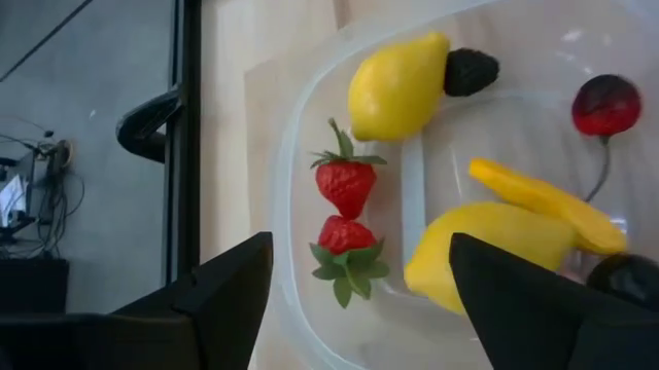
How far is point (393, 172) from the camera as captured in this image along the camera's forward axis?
0.609ft

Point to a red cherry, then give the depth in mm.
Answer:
[604, 103], 127 mm

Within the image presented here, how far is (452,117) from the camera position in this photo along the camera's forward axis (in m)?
0.175

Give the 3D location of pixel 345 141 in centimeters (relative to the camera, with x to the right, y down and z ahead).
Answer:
(0.7, -2.5, 17.9)

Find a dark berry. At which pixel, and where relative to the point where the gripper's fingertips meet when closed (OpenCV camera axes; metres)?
[471,70], offset (0.057, -0.076, 0.050)

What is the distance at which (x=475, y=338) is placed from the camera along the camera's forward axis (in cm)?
15.4

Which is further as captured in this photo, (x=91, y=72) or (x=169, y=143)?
(x=91, y=72)

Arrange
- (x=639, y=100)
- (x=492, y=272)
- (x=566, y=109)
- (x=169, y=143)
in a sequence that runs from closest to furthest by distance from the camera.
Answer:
(x=492, y=272)
(x=639, y=100)
(x=566, y=109)
(x=169, y=143)

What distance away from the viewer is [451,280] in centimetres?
13.0

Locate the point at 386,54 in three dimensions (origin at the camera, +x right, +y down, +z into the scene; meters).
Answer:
(0.026, -0.063, 0.157)

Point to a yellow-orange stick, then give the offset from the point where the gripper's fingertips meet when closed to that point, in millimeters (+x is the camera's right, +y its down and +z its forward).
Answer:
(545, 201), offset (78, -13, 27)

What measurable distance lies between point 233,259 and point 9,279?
6.828ft

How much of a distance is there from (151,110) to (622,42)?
11.82 inches

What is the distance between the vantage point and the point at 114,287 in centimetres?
147.1

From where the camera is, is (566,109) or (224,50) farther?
(224,50)

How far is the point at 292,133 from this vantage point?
22.9cm

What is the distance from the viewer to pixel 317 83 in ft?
0.746

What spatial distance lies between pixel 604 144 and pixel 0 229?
8.595 ft

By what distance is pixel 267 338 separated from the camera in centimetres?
21.0

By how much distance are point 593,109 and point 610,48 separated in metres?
0.042
